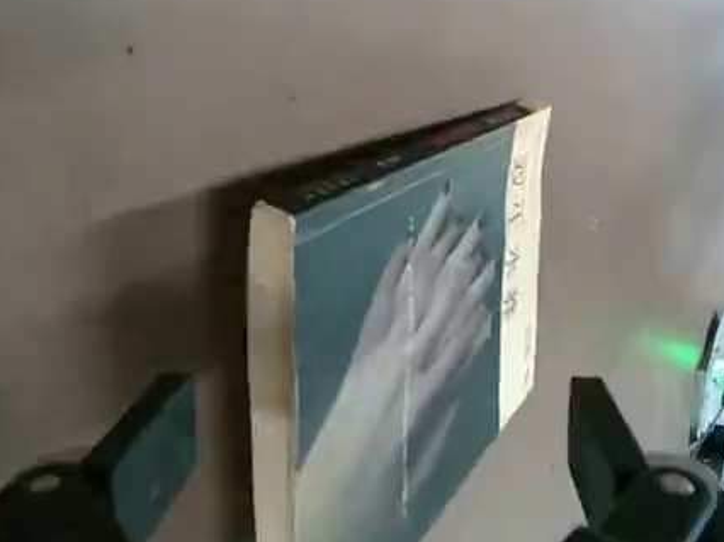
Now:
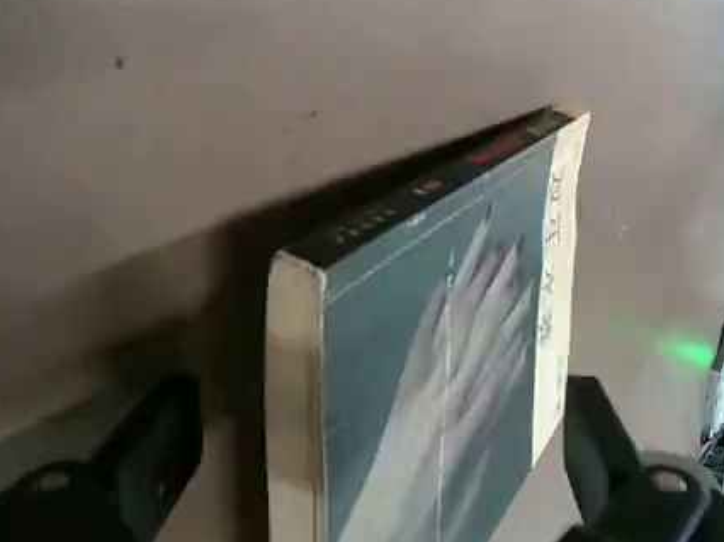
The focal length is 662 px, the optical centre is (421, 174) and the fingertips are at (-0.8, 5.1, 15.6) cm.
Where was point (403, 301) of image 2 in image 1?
[366, 254]
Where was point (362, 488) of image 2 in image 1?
[328, 413]
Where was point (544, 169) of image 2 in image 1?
[505, 154]
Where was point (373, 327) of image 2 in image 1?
[338, 271]
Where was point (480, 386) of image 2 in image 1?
[444, 343]
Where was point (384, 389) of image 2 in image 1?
[349, 328]
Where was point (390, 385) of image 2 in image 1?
[355, 325]
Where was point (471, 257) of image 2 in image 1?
[432, 224]
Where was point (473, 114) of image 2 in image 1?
[436, 107]
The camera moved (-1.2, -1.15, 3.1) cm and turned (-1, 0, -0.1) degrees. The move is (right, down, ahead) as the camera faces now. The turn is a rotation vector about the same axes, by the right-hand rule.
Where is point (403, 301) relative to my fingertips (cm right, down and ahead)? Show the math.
In image 1: (366, 254)
Lens distortion: small
Corrected for the turn = (366, 254) rotated by (1, 0, 0.1) degrees = (366, 242)
Shift in y = 242 - 301 = -59 px
Pixels from centre = 242 - 174 = 68 px
Depth = (focal length · move down - pixels from centre · move ahead) / shift = (662 · (-1.15) - 68 · 3.1) / (-59) = (-761.3 - 210.8) / (-59) = -972.1 / (-59) = 16.5 cm
Right of the camera = (x - centre x) · depth / focal length = (403 - 421) · 16.5 / 662 = -0.4 cm
Down from the camera = (y - centre y) · depth / focal length = (301 - 174) · 16.5 / 662 = 3.2 cm
Offset = (right, down, depth) - fingertips = (-0.4, 3.2, 16.5) - (-0.8, 5.1, 15.6) = (0.4, -1.9, 0.9) cm
Between the fingers? maybe
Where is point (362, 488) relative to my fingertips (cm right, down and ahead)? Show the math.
In image 1: (328, 413)
Lens distortion: small
Corrected for the turn = (328, 413) rotated by (1, 0, 0.1) degrees = (328, 400)
Shift in y = 400 - 488 = -88 px
Pixels from centre = 400 - 174 = 226 px
Depth = (focal length · move down - pixels from centre · move ahead) / shift = (662 · (-1.15) - 226 · 3.1) / (-88) = (-761.3 - 700.6) / (-88) = -1461.9 / (-88) = 16.6 cm
Right of the camera = (x - centre x) · depth / focal length = (362 - 421) · 16.6 / 662 = -1.5 cm
Down from the camera = (y - centre y) · depth / focal length = (488 - 174) · 16.6 / 662 = 7.9 cm
Offset = (right, down, depth) - fingertips = (-1.5, 7.9, 16.6) - (-0.8, 5.1, 15.6) = (-0.7, 2.8, 1.0) cm
Between the fingers? no
